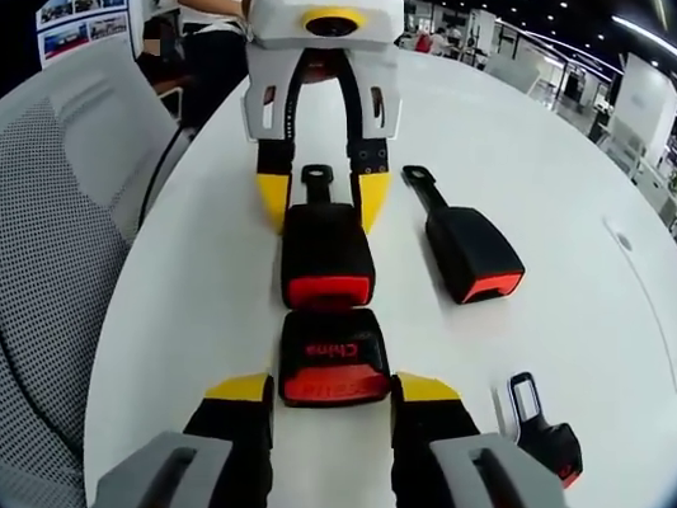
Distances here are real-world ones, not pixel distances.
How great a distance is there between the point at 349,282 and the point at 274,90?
12.3 cm

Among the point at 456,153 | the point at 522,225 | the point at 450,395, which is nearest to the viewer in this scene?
the point at 450,395

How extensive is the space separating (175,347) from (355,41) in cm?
21.1

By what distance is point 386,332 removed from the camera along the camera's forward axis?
0.496 feet

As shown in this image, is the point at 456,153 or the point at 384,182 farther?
the point at 456,153

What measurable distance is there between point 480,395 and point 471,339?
0.037 metres

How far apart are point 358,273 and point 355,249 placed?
1.6cm

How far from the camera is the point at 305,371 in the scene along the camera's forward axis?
0.359 ft

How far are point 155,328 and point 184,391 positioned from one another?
0.160 ft

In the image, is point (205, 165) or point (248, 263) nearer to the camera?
point (248, 263)

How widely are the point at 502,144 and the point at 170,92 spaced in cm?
189.9

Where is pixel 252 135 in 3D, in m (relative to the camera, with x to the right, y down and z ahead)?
(-0.052, -0.074, 0.150)

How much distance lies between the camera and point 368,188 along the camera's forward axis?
0.179m

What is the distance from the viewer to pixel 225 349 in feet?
0.449

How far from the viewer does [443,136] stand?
13.39 inches

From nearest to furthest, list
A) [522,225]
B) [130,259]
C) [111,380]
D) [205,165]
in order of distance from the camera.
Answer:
1. [111,380]
2. [130,259]
3. [522,225]
4. [205,165]

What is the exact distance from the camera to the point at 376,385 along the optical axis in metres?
0.110

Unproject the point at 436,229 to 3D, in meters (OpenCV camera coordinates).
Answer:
(0.070, -0.018, 0.183)

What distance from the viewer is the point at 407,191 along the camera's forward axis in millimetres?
244

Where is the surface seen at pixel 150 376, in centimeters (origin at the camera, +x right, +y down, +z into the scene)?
(-10.9, 7.2, 11.8)

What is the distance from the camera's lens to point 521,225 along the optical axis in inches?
8.99

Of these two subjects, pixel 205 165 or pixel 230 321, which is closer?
pixel 230 321

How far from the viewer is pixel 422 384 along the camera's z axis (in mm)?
94
